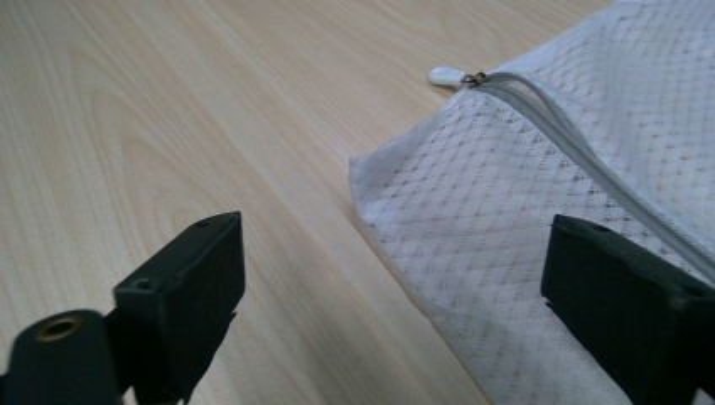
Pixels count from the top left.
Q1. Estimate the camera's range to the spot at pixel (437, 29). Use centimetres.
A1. 20.3cm.

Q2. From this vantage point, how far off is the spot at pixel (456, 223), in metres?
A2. It's about 0.136m away.

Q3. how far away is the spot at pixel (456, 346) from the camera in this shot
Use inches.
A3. Estimated at 4.6in.

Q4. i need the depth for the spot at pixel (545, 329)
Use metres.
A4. Roughly 0.118m.

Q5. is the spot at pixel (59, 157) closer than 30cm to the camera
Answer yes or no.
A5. yes

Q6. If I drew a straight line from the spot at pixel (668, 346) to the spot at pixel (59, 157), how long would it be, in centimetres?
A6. Around 21.9cm, point to point.

